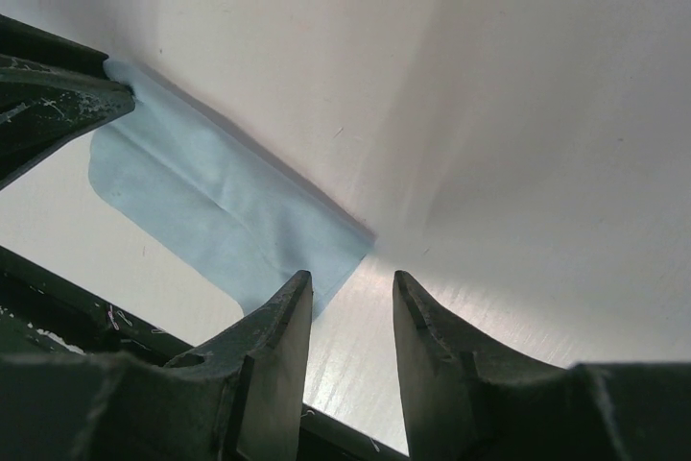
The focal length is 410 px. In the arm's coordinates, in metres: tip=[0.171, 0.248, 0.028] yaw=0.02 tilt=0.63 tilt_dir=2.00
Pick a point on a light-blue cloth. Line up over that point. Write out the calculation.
Light-blue cloth: pixel (225, 210)
Spot straight below the gripper: (368, 254)
Offset right in the image: about -0.067 m
Offset up in the image: about 0.013 m
Image right, in the arm's axes = (cos(yaw), sin(yaw)) = (cos(0.02), sin(0.02)) = (1.000, 0.020)
Image up, in the arm's axes = (-sin(yaw), cos(yaw)) = (-0.020, 1.000)
Move = offset right * image right + offset up * image up = -0.067 * (1.000, 0.020) + 0.013 * (-0.020, 1.000) = (-0.067, 0.012) m
Goal = tip + move = (0.171, 0.248) + (-0.067, 0.012) = (0.104, 0.260) m
Length of the move = sqrt((-0.067)^2 + 0.012^2) = 0.068 m
Already lined up (within 0.02 m)? 0.068 >= 0.02, so no
